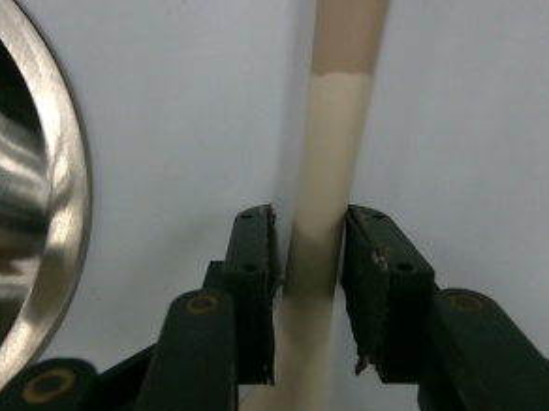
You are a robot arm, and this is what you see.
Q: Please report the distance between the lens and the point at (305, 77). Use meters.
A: 0.104
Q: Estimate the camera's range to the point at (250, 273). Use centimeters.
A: 7.0
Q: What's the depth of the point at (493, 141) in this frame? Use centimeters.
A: 11.1
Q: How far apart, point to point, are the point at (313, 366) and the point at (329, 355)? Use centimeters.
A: 0.5
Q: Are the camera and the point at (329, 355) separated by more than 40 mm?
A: yep
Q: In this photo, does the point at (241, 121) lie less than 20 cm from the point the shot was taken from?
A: yep
